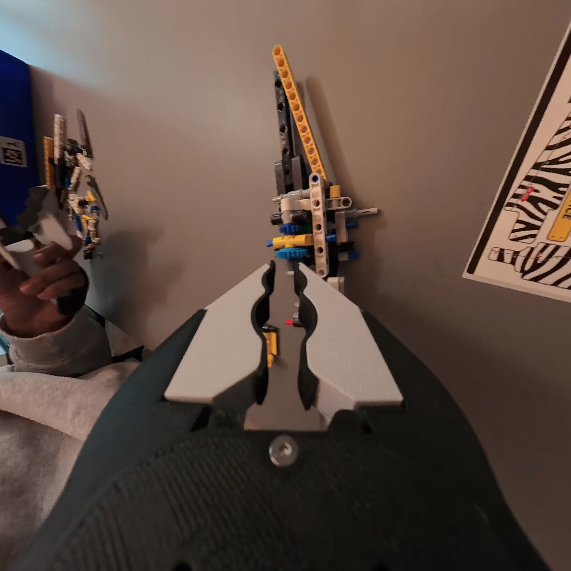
Q: Out of point (x=243, y=185) and point (x=533, y=373), which is closer in?
[A] point (x=243, y=185)
[B] point (x=533, y=373)
A: B
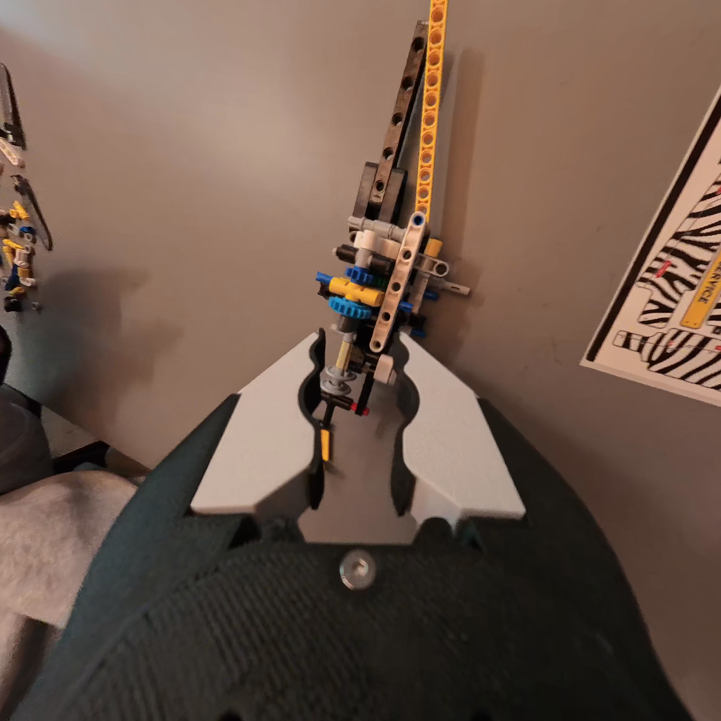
Q: Out of point (x=182, y=486) and point (x=464, y=356), which is closer in?
[A] point (x=182, y=486)
[B] point (x=464, y=356)
A: A
